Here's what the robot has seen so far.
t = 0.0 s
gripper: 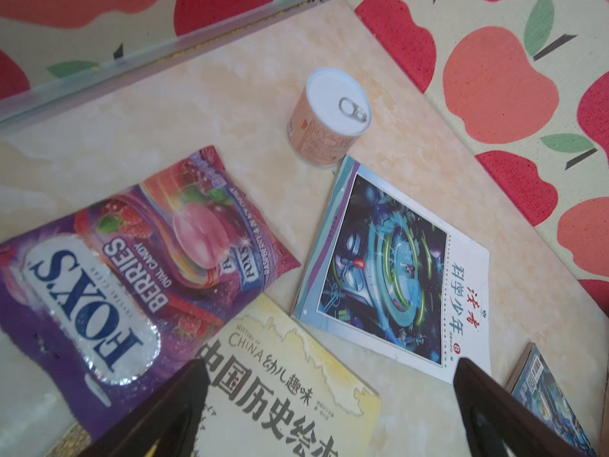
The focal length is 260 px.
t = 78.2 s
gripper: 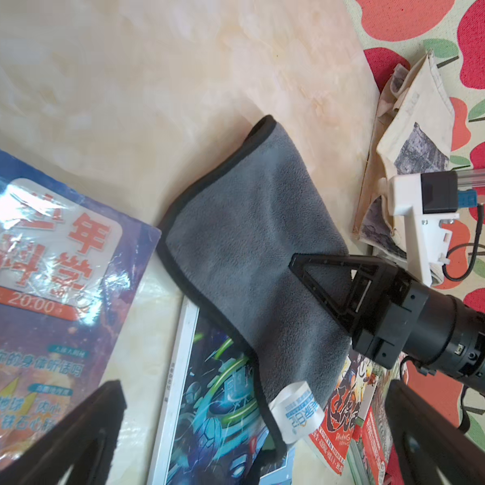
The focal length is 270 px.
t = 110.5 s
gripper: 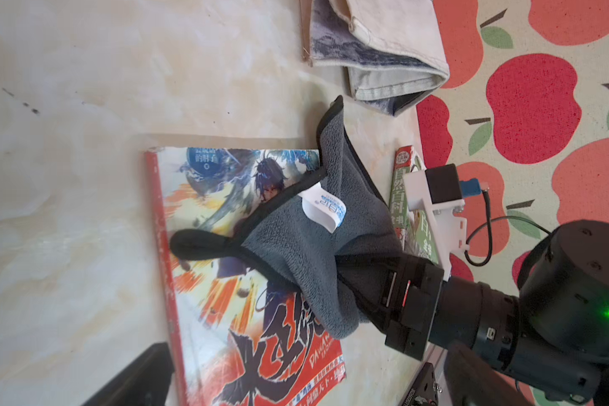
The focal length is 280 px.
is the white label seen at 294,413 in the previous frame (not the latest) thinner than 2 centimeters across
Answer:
No.
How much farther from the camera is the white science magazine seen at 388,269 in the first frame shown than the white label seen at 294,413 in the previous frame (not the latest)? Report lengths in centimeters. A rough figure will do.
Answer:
6
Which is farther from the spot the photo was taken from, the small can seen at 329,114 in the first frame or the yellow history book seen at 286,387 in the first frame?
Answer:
small can
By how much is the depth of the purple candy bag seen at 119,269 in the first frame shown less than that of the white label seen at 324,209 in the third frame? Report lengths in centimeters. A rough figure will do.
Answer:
7
